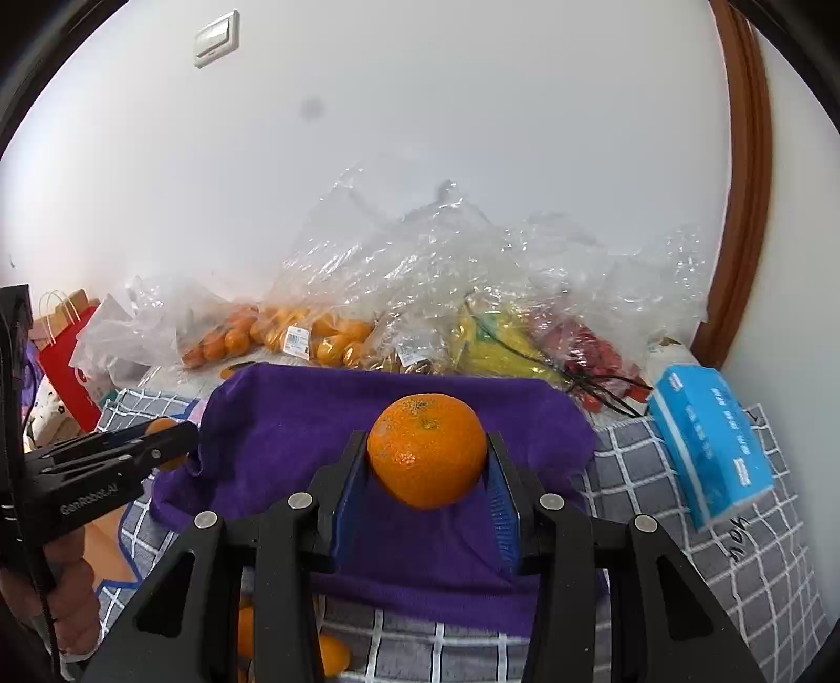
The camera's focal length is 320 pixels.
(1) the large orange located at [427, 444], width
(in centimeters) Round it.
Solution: My estimate is 4 centimeters.
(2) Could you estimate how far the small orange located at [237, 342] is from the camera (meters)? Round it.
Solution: Depth: 0.42 meters.
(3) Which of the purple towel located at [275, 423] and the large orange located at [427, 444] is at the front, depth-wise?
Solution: The large orange is closer.
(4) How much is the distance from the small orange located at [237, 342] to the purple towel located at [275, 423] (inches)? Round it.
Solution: 7 inches
